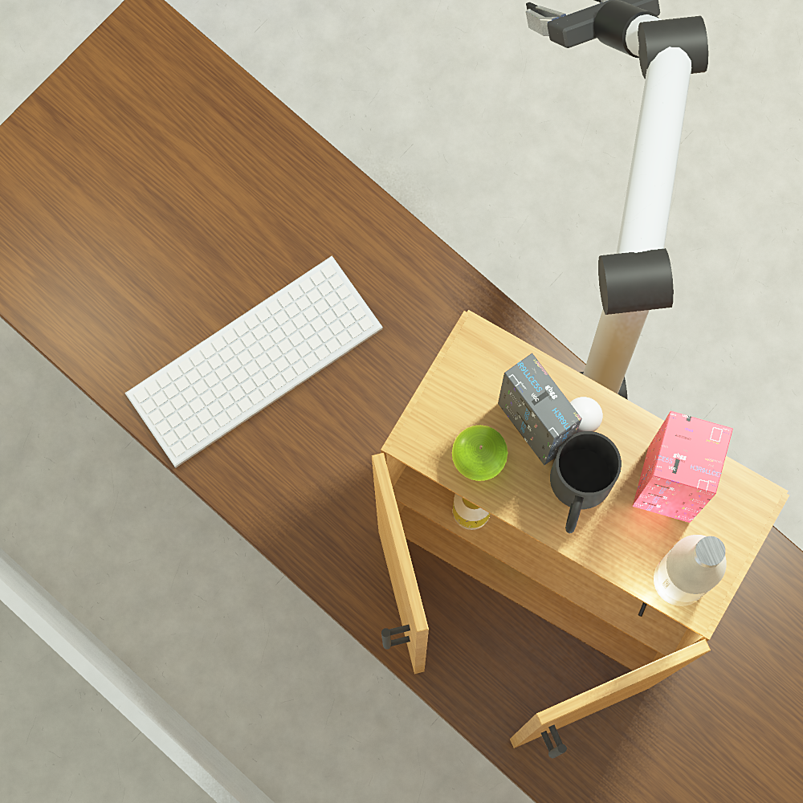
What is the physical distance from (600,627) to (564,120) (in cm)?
138.2

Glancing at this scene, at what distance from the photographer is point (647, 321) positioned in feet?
12.593

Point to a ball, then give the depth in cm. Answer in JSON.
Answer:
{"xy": [588, 413], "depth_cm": 226.3}

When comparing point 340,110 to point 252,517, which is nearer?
point 252,517

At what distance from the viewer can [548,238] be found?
387.3 cm

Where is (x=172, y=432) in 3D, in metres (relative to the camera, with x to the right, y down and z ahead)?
(-0.326, 0.044, 2.889)

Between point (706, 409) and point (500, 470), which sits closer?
point (500, 470)

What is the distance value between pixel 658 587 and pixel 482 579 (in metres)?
0.639

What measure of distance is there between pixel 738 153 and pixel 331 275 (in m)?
1.260

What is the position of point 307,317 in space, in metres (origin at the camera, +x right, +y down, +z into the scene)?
(-0.136, -0.121, 2.924)

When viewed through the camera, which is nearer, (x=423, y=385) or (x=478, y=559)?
(x=423, y=385)

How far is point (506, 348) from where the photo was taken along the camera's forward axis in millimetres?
2322

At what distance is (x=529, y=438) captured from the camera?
7.443ft

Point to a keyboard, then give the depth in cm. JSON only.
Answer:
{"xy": [254, 361], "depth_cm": 291.0}

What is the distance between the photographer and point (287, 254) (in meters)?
2.961

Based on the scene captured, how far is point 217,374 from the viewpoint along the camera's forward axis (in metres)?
2.910

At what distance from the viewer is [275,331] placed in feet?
9.579

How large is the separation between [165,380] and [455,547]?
47.7 cm

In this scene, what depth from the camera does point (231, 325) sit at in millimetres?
2925
